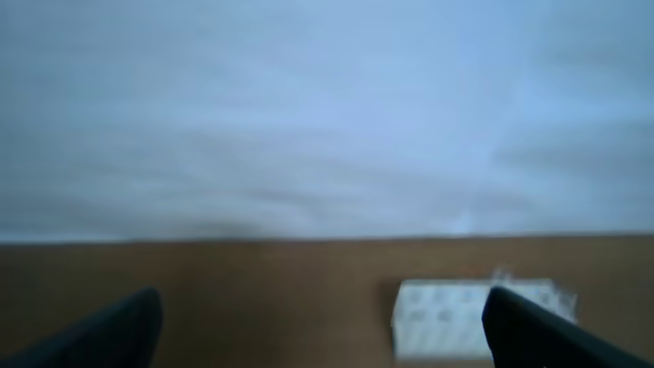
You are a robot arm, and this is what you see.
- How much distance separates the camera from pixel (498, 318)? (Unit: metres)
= 0.088
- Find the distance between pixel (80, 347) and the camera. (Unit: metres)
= 0.068
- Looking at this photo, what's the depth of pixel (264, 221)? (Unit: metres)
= 0.528
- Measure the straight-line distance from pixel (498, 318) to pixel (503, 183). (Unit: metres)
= 0.436
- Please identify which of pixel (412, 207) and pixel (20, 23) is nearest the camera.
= pixel (20, 23)
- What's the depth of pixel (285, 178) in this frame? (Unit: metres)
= 0.465
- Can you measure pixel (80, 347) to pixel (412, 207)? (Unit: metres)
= 0.473
